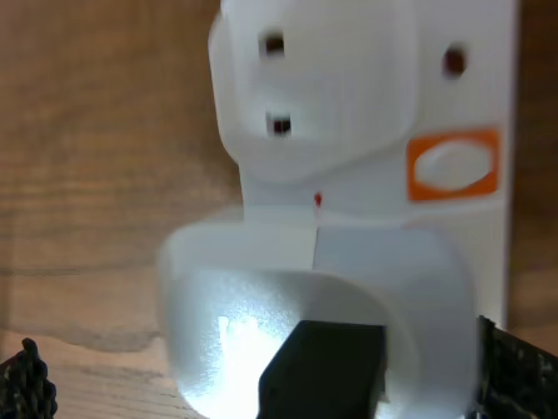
[INFO] fingertip aim correction toward the white adapter located at 363,83 (centimetres; use signs: + is right and down): [+2.8, -6.2]
[INFO] forward gap from the fingertips along the gripper's pointing direction to the white adapter located at 363,83 (centimetres): 2.4
